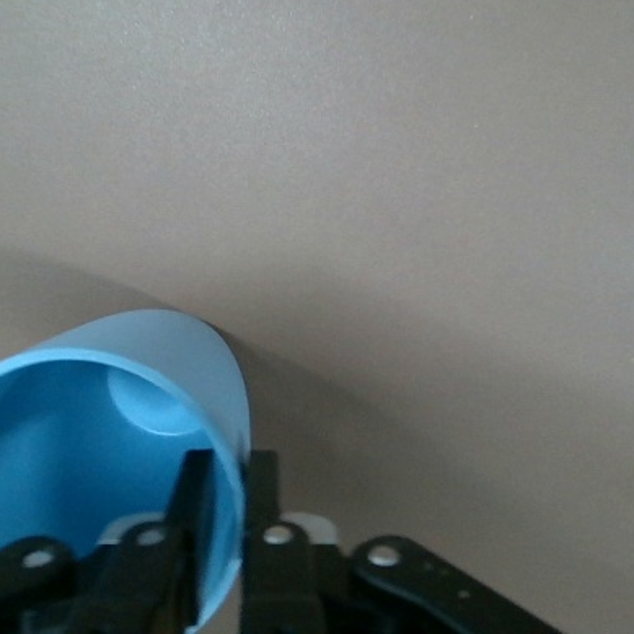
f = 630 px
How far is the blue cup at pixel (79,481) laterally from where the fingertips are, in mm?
left: 52
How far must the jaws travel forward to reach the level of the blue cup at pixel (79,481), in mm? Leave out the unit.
40
